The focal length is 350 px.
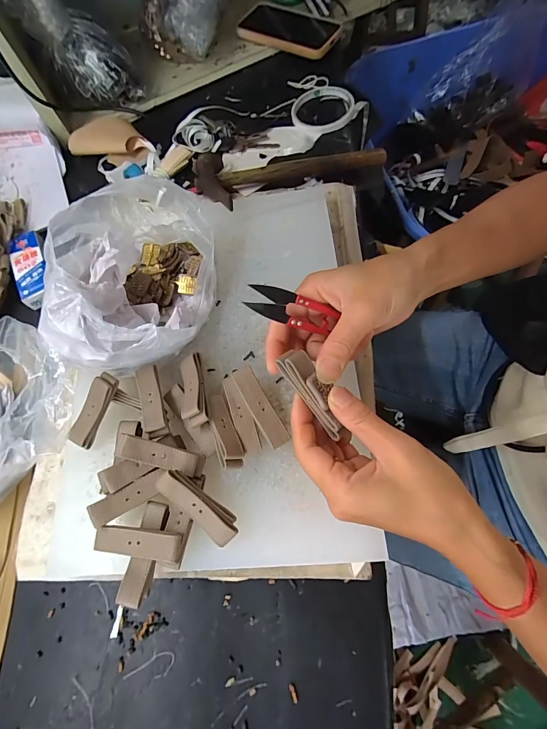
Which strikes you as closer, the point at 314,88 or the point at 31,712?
the point at 31,712

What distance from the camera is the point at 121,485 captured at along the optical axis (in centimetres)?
26.3

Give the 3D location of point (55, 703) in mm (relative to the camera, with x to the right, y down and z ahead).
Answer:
(-173, 267, 279)

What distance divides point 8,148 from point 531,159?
2.799 feet

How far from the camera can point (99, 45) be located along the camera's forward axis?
0.470m

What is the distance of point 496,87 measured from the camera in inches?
25.80

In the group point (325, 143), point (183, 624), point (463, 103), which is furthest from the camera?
point (463, 103)

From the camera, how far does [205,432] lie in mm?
280

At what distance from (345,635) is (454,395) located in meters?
0.302

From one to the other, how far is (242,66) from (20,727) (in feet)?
2.684

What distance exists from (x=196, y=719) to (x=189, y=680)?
0.024 meters

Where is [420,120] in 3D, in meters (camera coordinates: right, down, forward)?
(0.304, -0.508, 0.711)

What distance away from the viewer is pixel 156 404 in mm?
279

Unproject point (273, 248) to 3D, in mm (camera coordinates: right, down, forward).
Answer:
(-1, -122, 358)

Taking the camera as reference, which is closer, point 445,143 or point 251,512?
point 251,512

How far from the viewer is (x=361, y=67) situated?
0.648 meters

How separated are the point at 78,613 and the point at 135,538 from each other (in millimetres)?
120

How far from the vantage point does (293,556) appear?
25.6 centimetres

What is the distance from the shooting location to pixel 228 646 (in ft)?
0.919

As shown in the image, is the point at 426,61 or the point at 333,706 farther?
the point at 426,61

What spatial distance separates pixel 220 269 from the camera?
35.2 cm

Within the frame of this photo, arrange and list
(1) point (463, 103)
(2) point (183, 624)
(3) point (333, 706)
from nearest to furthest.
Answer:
(3) point (333, 706)
(2) point (183, 624)
(1) point (463, 103)

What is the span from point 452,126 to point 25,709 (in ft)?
3.360
